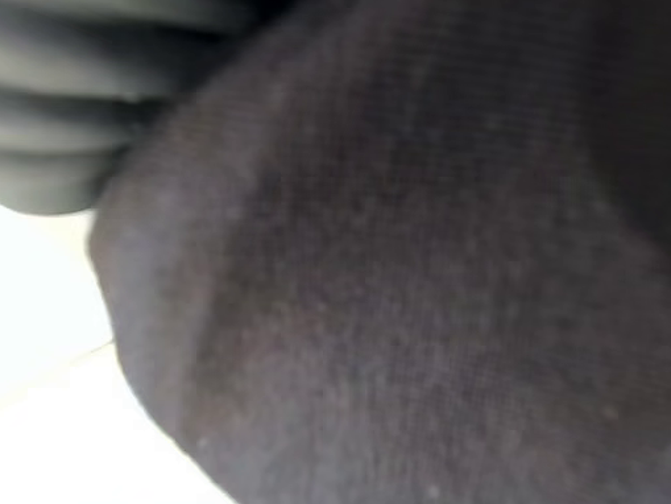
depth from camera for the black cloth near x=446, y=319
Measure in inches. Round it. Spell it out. two inches
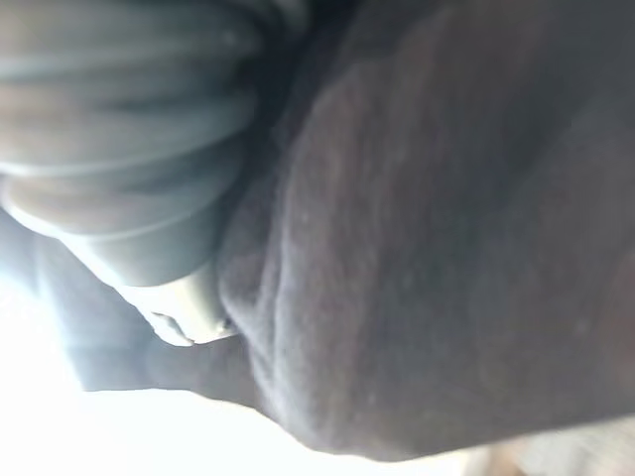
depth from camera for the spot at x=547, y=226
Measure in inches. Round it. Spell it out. three inches
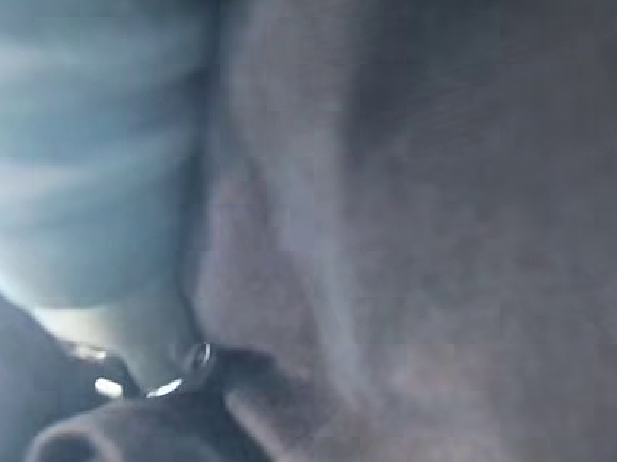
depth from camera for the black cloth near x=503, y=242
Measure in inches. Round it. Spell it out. four inches
